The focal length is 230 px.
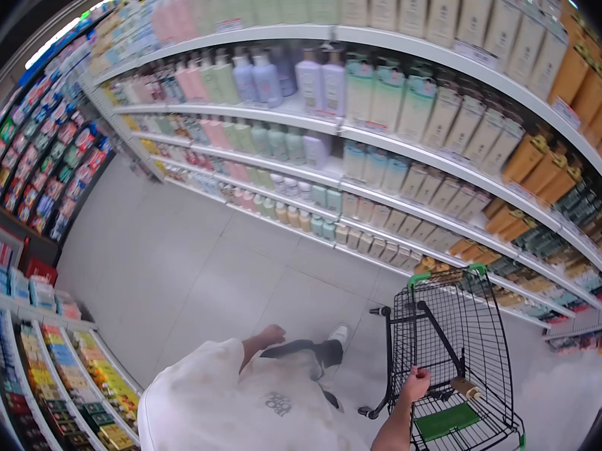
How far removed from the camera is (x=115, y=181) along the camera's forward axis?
211.3 centimetres

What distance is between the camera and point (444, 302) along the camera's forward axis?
3.017ft

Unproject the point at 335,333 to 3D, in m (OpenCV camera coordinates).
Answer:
(0.216, 0.662, 1.301)

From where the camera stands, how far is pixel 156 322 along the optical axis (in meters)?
1.57

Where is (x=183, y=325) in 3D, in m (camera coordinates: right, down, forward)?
(-0.946, 0.803, 1.556)

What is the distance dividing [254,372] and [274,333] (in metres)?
0.26

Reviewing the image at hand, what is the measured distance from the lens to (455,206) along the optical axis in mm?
723

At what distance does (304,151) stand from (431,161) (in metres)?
0.50

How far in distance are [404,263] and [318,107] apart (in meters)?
1.01

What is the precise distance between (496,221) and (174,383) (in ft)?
3.77

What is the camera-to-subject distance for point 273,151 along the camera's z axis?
98.1 cm

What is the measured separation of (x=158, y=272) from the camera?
1694 mm

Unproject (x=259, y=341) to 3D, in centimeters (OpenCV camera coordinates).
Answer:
(-11.8, 33.0, 59.3)

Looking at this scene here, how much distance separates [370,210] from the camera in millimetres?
1086

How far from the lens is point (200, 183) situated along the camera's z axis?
1.72 meters

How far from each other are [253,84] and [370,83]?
0.39m

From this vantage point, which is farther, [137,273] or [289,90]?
[137,273]

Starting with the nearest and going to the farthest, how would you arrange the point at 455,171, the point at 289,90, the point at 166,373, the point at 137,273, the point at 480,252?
the point at 166,373 → the point at 455,171 → the point at 289,90 → the point at 480,252 → the point at 137,273

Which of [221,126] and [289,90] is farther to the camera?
[221,126]

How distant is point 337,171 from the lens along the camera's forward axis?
37.10 inches

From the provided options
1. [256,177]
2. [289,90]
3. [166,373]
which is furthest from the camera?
[256,177]

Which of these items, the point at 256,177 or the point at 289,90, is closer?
the point at 289,90

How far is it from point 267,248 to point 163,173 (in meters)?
1.40
